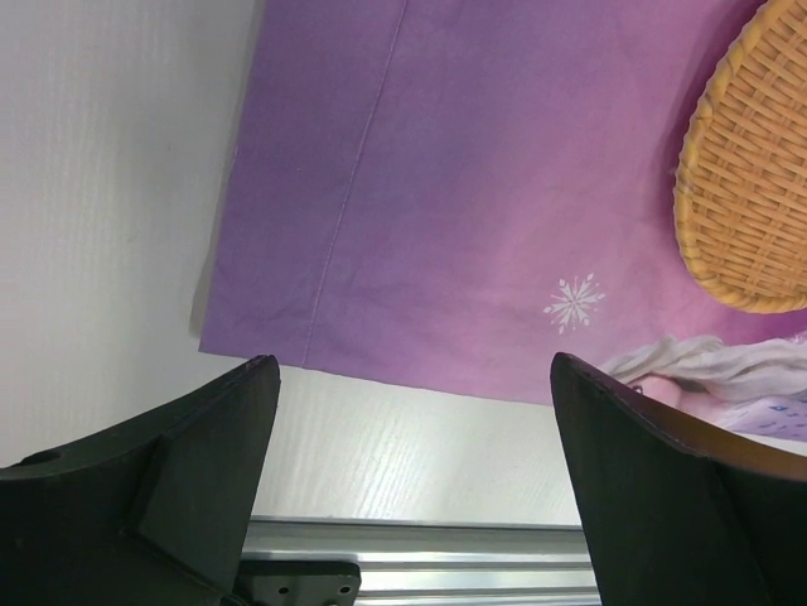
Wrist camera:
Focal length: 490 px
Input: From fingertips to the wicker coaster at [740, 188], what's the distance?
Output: The separation between the fingertips and the wicker coaster measures 20.7 cm.
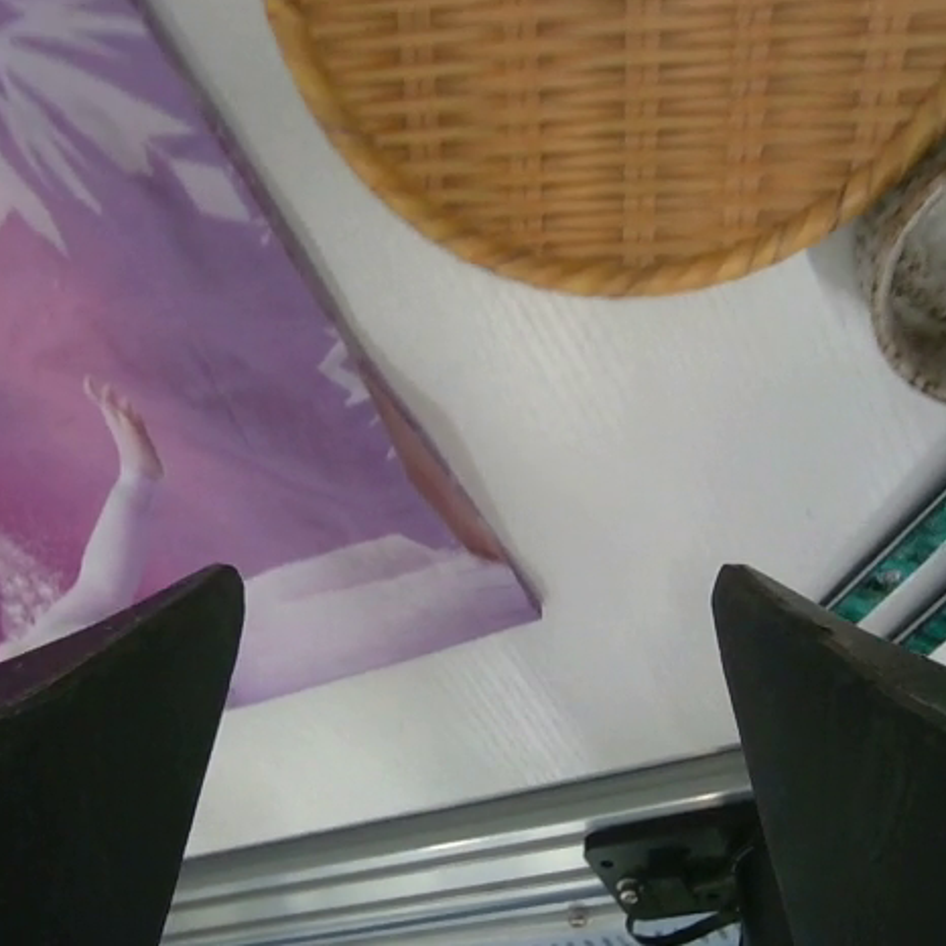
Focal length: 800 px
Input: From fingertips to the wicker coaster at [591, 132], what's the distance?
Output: The separation between the fingertips and the wicker coaster measures 12.3 cm.
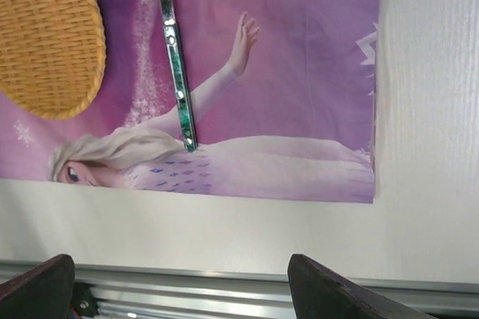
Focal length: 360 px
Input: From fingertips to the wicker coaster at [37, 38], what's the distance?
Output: The separation between the fingertips and the wicker coaster measures 32.5 cm.
